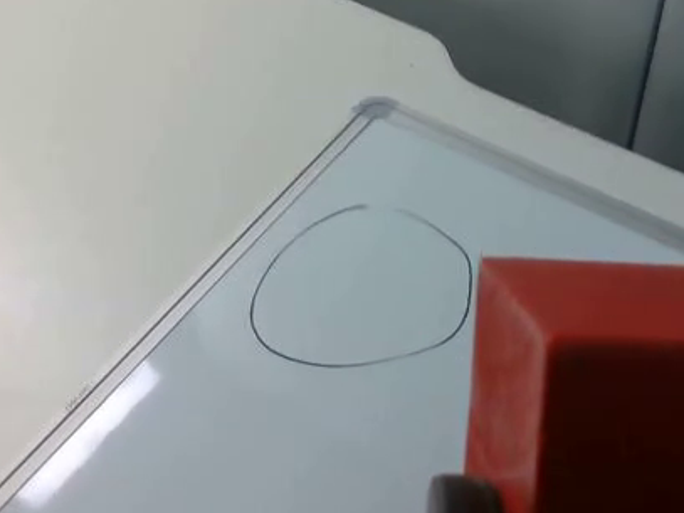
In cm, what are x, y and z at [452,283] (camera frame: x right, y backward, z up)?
(6.8, -62.4, -1.6)

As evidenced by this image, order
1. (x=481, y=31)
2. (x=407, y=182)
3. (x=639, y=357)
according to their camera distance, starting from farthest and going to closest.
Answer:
(x=481, y=31) → (x=407, y=182) → (x=639, y=357)

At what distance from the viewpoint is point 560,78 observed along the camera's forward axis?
2.593 ft

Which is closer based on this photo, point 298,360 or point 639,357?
point 639,357

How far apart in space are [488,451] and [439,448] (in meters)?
0.45

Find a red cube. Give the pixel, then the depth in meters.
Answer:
(673, 414), 0.089 meters

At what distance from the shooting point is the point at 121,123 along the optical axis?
2.424 feet

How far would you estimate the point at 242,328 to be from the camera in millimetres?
614

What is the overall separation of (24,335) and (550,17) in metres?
0.43

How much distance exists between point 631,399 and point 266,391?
0.51 metres

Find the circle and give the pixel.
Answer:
(360, 285)

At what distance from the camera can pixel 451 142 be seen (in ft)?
2.30

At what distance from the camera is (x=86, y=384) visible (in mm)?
602

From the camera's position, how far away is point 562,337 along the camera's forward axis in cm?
8.9

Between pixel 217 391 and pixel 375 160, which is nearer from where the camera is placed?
pixel 217 391

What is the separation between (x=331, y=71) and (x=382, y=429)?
304 mm

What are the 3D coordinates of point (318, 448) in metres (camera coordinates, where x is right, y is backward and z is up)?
(-0.013, -0.561, -0.106)

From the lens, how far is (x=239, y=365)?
0.60m

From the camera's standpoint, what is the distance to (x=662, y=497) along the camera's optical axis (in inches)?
3.58
